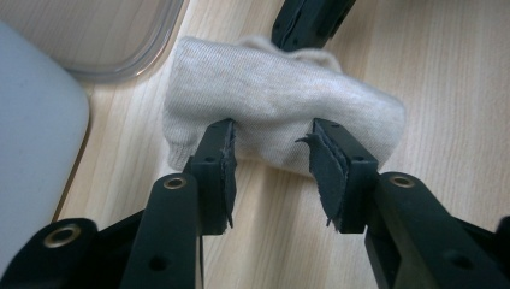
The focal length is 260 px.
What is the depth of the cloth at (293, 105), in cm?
9.6
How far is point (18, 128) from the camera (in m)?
0.102
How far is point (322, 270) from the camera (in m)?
0.122
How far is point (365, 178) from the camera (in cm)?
7.6
